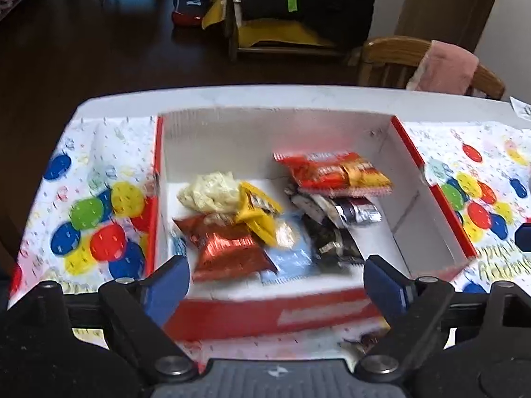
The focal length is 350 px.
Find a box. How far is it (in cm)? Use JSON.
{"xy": [420, 236], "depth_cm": 36.1}
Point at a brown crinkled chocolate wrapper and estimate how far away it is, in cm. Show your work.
Location: (232, 253)
Opposite edges: (220, 214), (230, 279)
Apparent span = sqrt((230 - 220)**2 + (279 - 214)**2) = 66 px
True span ~ 6.5 cm
Distance = focal length * true span / apparent span = 350 * 6.5 / 66 = 34.5 cm
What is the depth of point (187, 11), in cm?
237.1
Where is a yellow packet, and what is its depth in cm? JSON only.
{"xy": [258, 210], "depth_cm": 35.0}
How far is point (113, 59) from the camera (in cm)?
199.0
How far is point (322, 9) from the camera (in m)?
1.813
